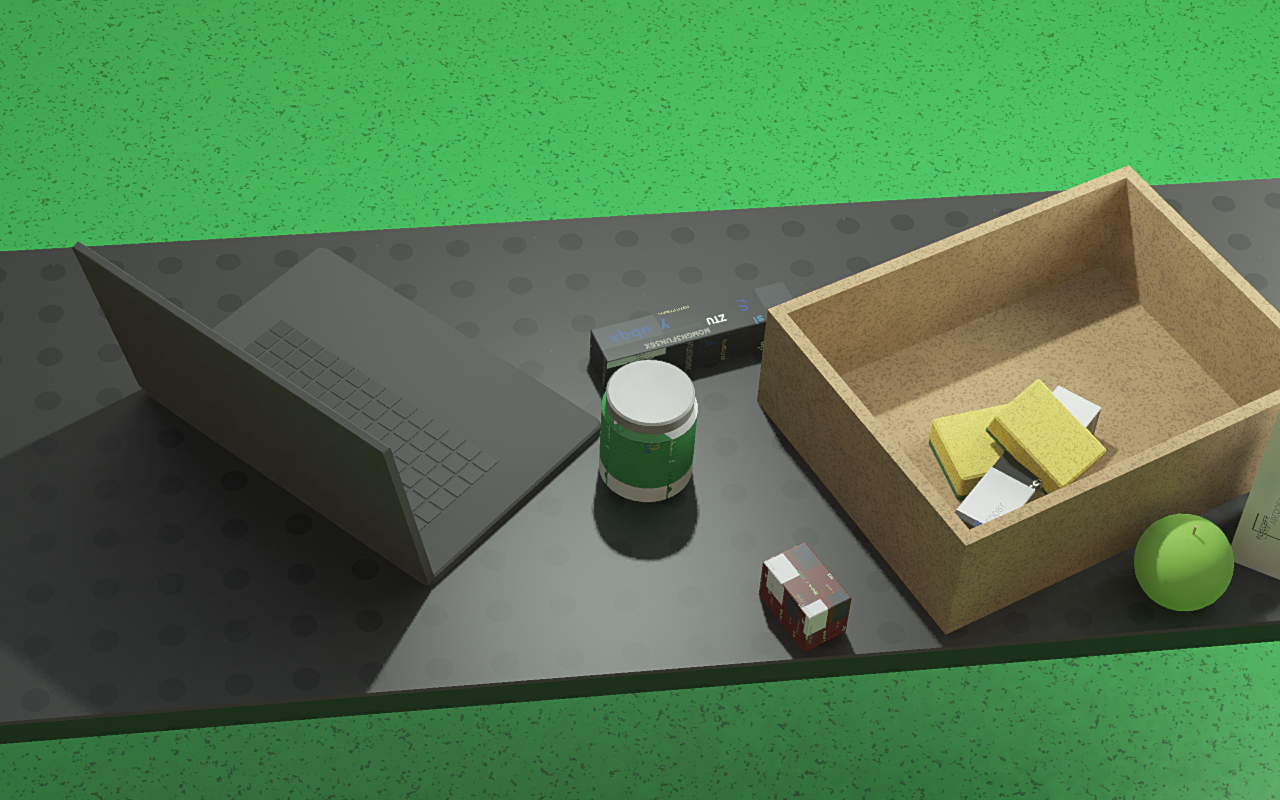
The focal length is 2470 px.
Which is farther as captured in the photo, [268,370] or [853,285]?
[853,285]

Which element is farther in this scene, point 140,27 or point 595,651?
point 140,27

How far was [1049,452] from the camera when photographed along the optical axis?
2.132 m

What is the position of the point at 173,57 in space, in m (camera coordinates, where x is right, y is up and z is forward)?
(-0.653, 0.479, 3.451)

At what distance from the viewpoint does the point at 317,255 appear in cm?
233.0

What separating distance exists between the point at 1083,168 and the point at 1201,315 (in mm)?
1142

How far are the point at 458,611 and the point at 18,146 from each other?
1510mm

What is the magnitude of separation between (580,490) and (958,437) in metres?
0.338

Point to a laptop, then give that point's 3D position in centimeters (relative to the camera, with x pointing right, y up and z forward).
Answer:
(372, 375), at (-24.2, 2.2, 223.1)

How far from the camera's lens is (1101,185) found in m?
2.284

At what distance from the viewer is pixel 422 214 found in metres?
3.262

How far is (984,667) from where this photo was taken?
9.209 ft

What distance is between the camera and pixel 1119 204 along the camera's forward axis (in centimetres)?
231.9

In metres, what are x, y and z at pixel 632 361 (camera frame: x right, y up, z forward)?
(-0.007, 0.035, 2.229)

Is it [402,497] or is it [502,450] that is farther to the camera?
[502,450]

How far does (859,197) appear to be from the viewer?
332.1cm

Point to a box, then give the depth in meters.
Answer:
(688,333), 2.244 meters

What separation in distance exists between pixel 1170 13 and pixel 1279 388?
5.027ft

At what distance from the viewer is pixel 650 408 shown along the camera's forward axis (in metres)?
2.095
